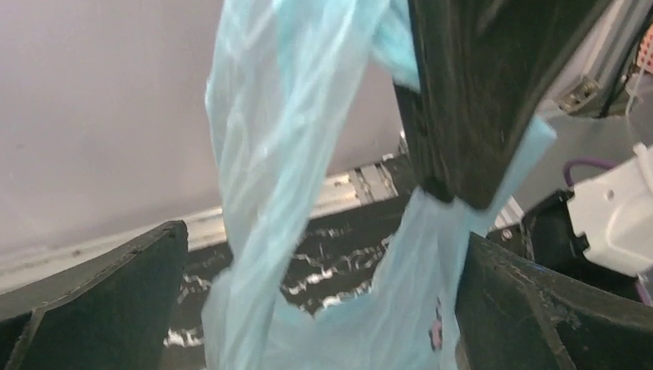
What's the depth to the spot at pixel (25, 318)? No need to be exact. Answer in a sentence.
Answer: In camera coordinates, the spot at pixel (25, 318) has a depth of 7 centimeters.
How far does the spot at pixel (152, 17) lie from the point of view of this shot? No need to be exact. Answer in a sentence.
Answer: The estimated depth of the spot at pixel (152, 17) from the camera is 40 centimeters.
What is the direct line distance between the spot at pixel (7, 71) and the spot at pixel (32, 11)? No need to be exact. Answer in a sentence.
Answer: The real-world distance between the spot at pixel (7, 71) and the spot at pixel (32, 11) is approximately 7 centimeters.
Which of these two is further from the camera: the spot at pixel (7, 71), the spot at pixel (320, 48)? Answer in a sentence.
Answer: Of the spot at pixel (7, 71) and the spot at pixel (320, 48), the more distant from the viewpoint is the spot at pixel (7, 71).
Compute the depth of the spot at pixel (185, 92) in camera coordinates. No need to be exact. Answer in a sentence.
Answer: From where the picture was taken, the spot at pixel (185, 92) is about 47 centimeters away.
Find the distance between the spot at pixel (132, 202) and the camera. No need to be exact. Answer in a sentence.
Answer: From the viewpoint of this photo, the spot at pixel (132, 202) is 56 centimeters away.
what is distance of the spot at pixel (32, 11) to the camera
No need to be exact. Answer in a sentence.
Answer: The image puts the spot at pixel (32, 11) at a depth of 37 centimeters.
